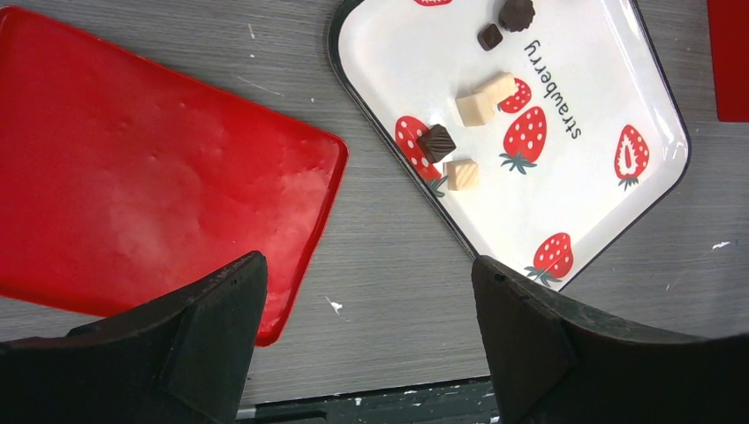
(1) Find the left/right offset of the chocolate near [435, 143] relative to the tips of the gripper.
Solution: 5.6 cm right.
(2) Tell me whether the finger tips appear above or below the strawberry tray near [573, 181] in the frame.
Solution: Below.
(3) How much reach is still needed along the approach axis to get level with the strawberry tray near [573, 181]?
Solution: 20.0 cm.
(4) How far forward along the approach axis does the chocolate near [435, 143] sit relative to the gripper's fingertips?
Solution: 18.0 cm.
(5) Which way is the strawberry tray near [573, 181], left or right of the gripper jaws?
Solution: Right.
